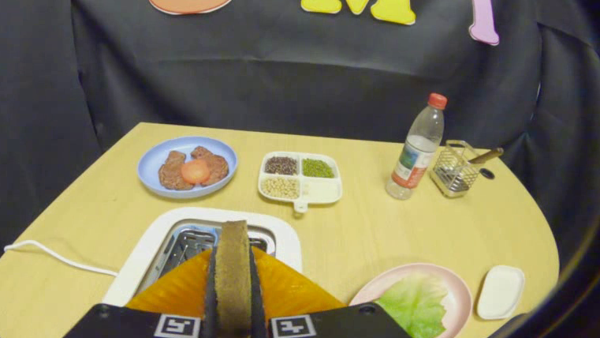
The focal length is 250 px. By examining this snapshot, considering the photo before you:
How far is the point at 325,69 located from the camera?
678mm

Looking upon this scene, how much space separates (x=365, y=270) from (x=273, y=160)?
0.322 m

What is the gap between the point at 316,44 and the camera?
634mm

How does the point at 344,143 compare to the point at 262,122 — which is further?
the point at 262,122

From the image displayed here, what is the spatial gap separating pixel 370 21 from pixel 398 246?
661mm

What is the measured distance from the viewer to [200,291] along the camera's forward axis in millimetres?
96

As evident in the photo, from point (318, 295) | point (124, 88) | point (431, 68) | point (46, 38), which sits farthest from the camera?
point (431, 68)

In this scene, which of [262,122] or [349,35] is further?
[262,122]

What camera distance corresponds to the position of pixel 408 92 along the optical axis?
73.6 cm

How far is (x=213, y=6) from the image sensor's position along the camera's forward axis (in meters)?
0.525

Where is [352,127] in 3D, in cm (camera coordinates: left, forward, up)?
(-17.3, 79.7, 14.6)

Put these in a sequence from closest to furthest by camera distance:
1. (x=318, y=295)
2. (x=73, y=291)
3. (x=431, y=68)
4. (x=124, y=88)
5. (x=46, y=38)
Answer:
(x=318, y=295)
(x=73, y=291)
(x=46, y=38)
(x=124, y=88)
(x=431, y=68)

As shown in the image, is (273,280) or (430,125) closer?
(273,280)

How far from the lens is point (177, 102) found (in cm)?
67.6

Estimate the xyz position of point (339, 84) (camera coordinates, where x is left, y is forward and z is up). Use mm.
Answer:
(-126, 708, 276)

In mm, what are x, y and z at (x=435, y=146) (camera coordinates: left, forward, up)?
(-256, 421, 37)

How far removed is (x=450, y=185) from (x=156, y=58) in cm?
86.8

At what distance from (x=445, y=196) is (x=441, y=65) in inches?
19.61

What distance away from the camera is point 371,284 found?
0.973 ft

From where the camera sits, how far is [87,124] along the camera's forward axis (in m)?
0.621

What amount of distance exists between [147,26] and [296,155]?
598mm

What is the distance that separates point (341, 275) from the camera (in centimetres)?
33.1

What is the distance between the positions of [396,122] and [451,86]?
0.877ft
